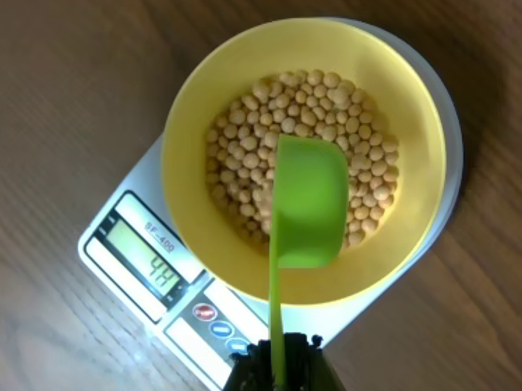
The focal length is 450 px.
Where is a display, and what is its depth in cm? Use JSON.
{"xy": [147, 263], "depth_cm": 27.7}
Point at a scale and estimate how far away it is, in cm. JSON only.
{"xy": [205, 320], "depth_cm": 27.4}
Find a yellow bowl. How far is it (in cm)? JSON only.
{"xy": [289, 45], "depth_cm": 19.6}
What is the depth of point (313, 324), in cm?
25.9
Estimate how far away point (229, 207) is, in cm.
22.9
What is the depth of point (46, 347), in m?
0.319
